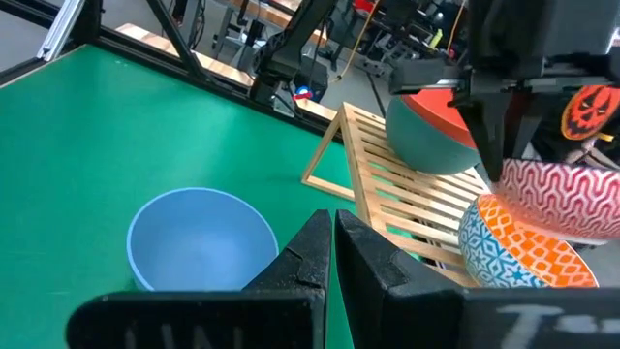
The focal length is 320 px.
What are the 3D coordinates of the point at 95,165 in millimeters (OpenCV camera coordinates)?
(-283, -12, 415)

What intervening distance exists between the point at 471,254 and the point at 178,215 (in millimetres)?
304

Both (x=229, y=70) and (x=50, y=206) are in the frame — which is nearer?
(x=50, y=206)

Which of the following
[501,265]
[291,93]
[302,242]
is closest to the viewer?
[302,242]

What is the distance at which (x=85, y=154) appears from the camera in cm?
42.2

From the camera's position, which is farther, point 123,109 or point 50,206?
point 123,109

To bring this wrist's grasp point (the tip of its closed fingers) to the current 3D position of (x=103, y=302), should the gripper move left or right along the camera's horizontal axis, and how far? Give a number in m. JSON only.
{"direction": "left", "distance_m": 0.032}

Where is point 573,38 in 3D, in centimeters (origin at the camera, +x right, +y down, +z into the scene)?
(15.9, -8.1, 18.6)

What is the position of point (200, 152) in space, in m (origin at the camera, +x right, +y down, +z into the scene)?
(-0.181, -0.036, 0.527)

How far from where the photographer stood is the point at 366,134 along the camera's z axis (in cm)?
44.3

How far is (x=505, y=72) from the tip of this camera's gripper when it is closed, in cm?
20.8

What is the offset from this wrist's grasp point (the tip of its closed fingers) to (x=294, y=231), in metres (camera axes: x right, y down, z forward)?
(-0.031, 0.069, 0.374)

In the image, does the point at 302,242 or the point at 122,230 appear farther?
the point at 122,230

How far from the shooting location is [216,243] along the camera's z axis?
38.3 centimetres

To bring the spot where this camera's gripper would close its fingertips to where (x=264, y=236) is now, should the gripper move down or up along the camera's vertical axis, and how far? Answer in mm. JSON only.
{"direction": "down", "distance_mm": 53}

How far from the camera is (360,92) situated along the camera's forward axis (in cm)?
403.6

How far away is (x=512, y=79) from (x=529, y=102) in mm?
22

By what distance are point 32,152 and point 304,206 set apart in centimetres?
37.8

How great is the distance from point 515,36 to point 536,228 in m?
0.14

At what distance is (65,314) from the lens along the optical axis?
277 mm

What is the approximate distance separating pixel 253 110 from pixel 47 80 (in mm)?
363

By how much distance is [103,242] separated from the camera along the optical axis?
341 mm

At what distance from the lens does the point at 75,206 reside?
0.36 meters

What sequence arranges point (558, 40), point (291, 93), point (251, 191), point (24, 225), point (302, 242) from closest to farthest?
1. point (302, 242)
2. point (558, 40)
3. point (24, 225)
4. point (251, 191)
5. point (291, 93)

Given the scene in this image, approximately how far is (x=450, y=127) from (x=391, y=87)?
138mm

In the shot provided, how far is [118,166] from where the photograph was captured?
431 millimetres

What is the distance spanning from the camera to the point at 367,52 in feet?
15.83
